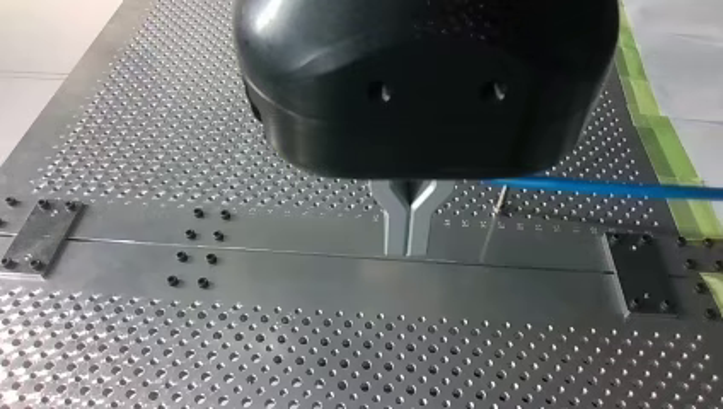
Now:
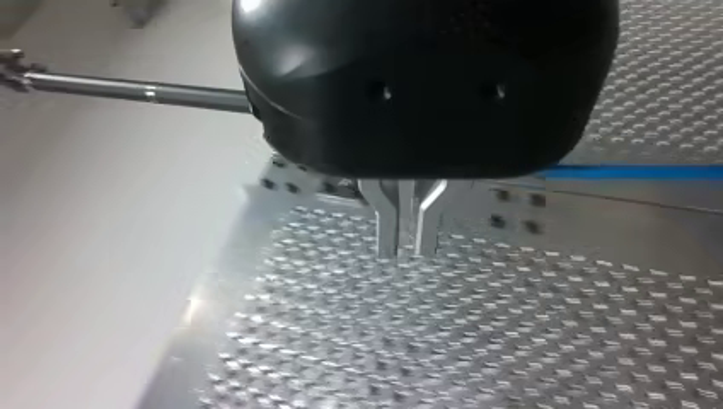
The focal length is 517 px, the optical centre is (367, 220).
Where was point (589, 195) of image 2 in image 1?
[255, 250]
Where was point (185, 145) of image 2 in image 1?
out of view
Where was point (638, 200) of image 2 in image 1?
[293, 251]
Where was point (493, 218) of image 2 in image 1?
[172, 279]
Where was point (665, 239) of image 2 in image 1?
[310, 282]
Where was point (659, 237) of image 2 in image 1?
[305, 281]
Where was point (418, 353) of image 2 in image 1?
out of view
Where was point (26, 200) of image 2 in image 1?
out of view
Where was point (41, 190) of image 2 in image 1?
out of view
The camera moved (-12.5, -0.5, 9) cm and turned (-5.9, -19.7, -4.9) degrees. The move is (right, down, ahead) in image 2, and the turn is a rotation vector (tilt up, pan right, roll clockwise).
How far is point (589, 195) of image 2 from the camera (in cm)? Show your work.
Match in image 1: (255, 250)
Lens distortion: small
Without the rotation = (255, 250) rotated by (5.9, 19.7, 4.9) degrees = (435, 194)
Parallax in x = 435 - 589 = -154 px
Pixels from centre = 435 - 367 = 68 px
Depth = (focal length * move right - pixels from centre * move ahead) / parallax = (517 * (-12.5) - 68 * 9) / (-154) = (-6462.5 - 612) / (-154) = -7074.5 / (-154) = 45.9 cm
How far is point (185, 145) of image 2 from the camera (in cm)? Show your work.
Match in image 1: out of view, so can't triangulate
Depth by eye ≈ 133.0 cm
